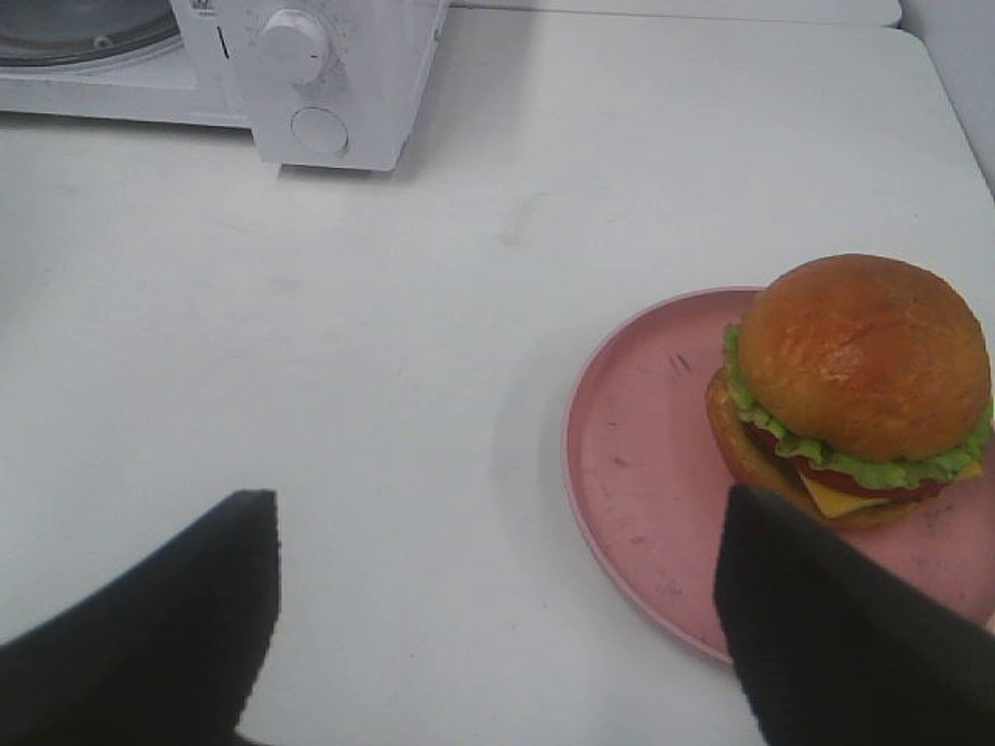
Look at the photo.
[request] Should the hand be moved left or right to match up with the round pink plate at (645,467)?
[reply] Right, no doubt.
[request] What is the distance that the fingertips are from the golden-bun burger at (854,390), in cm? Roughly is fine.
[reply] About 22 centimetres straight-line.
